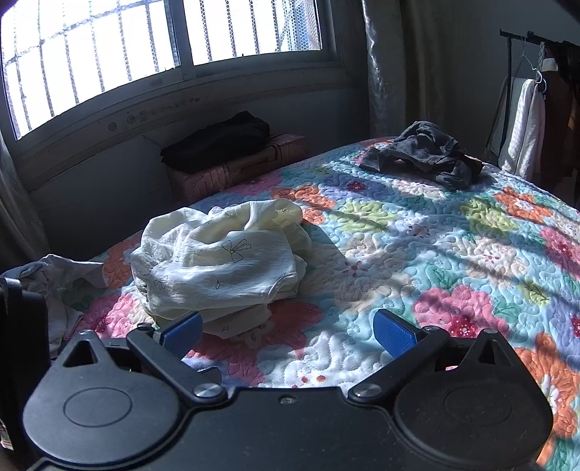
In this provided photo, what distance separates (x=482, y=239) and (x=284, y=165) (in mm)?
585

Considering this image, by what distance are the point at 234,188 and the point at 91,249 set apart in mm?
604

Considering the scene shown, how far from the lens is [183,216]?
0.487 meters

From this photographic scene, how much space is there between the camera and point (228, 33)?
3.015 feet

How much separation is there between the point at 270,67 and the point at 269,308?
98.5cm

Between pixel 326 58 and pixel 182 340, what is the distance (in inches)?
53.07

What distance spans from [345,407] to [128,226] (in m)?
0.992

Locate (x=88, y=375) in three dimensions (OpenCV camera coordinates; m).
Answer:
(-0.053, 0.033, 0.052)

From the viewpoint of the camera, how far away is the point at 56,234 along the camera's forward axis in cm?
69.1

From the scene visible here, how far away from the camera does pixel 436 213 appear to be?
505mm

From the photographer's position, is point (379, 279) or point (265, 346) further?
point (379, 279)

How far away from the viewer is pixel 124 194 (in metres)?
0.799

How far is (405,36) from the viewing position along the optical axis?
0.804m

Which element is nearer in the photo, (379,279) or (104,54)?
(379,279)

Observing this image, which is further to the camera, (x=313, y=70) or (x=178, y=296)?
(x=313, y=70)

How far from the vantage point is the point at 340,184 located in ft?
2.089

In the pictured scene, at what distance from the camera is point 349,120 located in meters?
1.161

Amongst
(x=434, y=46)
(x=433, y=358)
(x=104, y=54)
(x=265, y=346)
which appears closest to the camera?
(x=433, y=358)

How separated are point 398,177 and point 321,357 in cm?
52.8

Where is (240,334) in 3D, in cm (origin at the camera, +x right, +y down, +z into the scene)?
(-6.3, 11.0, 34.8)

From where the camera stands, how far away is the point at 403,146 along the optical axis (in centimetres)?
64.6

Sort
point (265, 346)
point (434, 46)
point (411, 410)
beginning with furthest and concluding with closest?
1. point (434, 46)
2. point (265, 346)
3. point (411, 410)

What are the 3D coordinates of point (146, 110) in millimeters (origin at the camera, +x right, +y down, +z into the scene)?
(-474, -477, 732)
